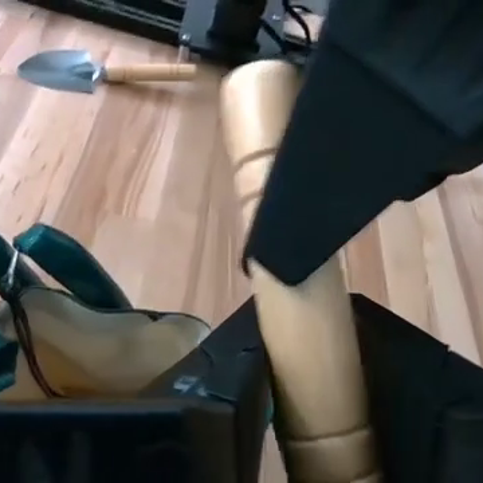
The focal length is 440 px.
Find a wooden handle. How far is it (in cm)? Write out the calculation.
Position in the image: (144, 73)
Endpoints: (106, 73), (196, 71)
Span in the image = √((196 - 106)² + (73 - 71)²) = 90 px
Real span ≈ 8.9 cm
Distance = focal length · real span / span in the image = 440 · 8.9 / 90 = 43.5 cm
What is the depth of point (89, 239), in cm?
33.5
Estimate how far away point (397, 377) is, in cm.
7.2
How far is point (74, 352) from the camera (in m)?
0.153
